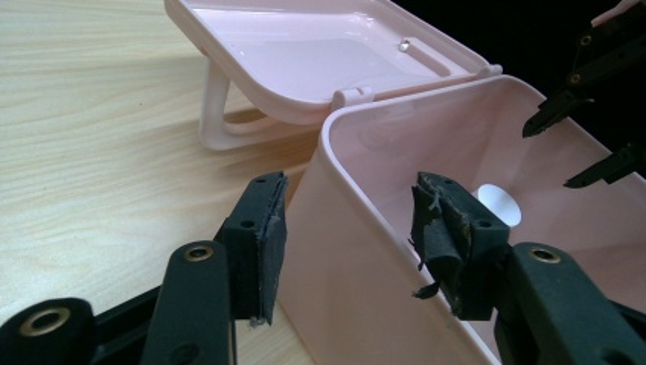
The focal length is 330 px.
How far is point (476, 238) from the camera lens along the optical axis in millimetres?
70

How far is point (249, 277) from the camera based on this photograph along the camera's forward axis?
7.6cm

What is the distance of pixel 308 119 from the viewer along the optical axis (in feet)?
0.51

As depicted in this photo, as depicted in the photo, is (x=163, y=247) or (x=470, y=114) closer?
(x=163, y=247)

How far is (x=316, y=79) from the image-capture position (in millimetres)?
227

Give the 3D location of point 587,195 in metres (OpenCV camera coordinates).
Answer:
(0.196, 0.010, 0.243)

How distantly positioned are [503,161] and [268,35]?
220 mm

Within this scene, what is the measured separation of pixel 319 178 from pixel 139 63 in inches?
9.90

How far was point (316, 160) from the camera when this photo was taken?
0.450 ft

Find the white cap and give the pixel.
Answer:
(498, 204)

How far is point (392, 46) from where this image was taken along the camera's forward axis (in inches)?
12.02

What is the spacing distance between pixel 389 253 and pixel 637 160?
0.18 metres

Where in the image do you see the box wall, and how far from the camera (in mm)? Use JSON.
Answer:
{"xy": [343, 251], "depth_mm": 140}

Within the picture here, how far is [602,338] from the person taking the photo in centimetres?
4.7

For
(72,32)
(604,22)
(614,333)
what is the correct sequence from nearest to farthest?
(614,333)
(604,22)
(72,32)

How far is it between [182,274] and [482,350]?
73mm

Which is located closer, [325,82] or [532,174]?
[325,82]

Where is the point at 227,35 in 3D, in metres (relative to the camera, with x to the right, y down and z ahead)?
(-0.067, -0.103, 0.230)

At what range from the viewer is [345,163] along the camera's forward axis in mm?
185
